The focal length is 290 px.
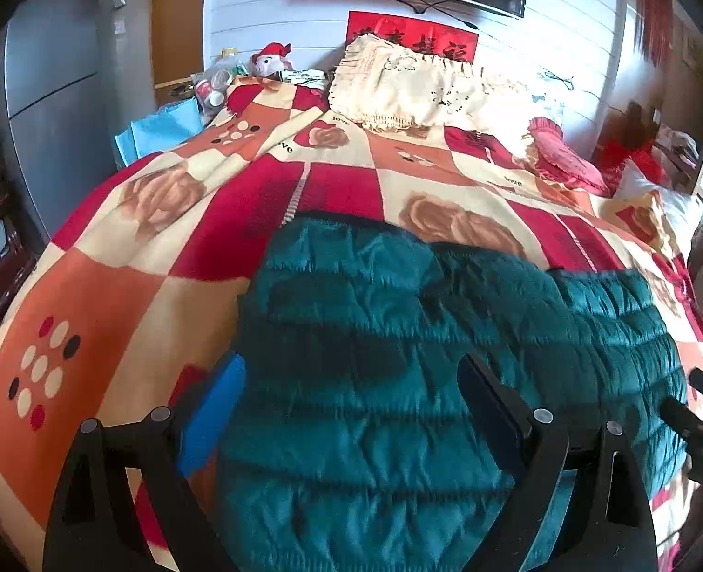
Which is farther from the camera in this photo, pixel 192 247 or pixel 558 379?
pixel 192 247

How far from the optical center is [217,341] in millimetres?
234

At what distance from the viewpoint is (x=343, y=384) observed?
138 mm

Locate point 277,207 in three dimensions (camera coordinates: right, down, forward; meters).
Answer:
(-0.102, -0.108, 0.379)

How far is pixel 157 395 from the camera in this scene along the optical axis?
7.58 inches

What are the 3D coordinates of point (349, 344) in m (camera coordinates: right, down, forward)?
(-0.001, 0.031, 0.152)

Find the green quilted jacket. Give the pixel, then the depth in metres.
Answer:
(402,374), 0.142 metres

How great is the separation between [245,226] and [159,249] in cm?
12.1

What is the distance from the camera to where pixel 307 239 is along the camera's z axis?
0.626 ft

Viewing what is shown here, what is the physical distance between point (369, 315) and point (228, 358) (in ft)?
0.280

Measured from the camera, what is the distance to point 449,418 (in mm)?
131

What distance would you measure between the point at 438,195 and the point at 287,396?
428 millimetres

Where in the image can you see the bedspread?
(99, 304)

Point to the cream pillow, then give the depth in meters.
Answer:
(416, 94), 0.764 meters

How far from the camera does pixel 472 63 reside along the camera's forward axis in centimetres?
78.4

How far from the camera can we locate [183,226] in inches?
13.33

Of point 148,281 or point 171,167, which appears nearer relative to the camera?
point 148,281

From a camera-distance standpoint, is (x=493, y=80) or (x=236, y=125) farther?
(x=493, y=80)

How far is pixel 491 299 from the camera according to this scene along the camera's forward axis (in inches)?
6.53

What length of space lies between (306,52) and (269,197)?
910 millimetres
